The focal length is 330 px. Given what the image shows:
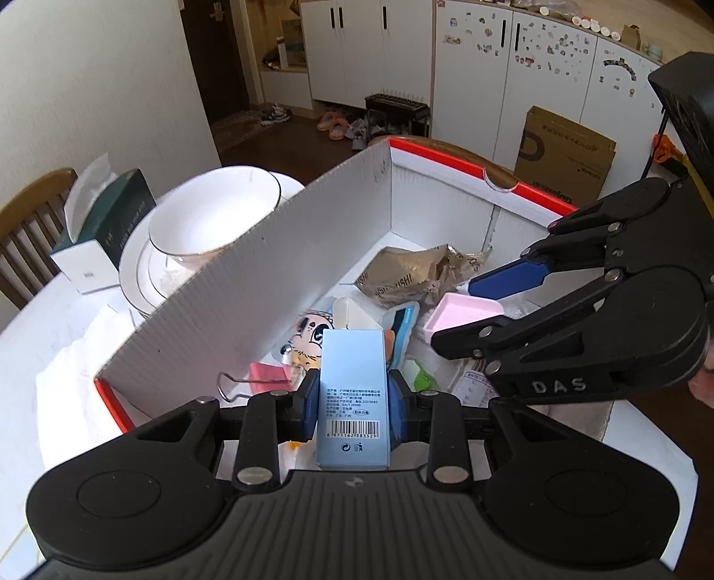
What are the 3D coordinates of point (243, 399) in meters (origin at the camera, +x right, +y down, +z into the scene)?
(-0.083, 0.077, 0.236)

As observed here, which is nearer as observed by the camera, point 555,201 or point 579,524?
point 579,524

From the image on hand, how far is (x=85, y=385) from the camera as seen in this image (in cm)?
24.1

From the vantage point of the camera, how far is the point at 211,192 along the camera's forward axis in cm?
27.6

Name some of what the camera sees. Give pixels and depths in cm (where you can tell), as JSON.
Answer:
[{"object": "pink tray", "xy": [459, 314], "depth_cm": 20.5}, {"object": "dark green tissue box", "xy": [106, 232], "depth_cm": 28.7}, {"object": "cartoon pouch", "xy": [308, 338], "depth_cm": 21.2}, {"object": "binder clip", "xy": [250, 381], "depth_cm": 22.1}, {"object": "light blue carton", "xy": [353, 396], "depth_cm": 13.9}, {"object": "white table", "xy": [53, 330]}]

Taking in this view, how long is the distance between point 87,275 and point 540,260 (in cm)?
43.5

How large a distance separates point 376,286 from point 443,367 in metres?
0.081

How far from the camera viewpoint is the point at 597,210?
0.479 feet

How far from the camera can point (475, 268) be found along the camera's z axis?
242 mm

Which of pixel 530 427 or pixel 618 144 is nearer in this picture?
pixel 530 427

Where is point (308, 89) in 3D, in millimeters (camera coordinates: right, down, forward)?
(-336, -1563, 2146)

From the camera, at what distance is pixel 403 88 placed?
5.473 ft

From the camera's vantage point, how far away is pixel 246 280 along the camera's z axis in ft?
0.679

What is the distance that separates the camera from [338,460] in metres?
0.120

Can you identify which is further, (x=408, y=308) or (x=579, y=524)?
(x=408, y=308)

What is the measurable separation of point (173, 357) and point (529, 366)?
18.5 cm

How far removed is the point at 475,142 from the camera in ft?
5.329

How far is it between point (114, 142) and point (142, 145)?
0.356ft
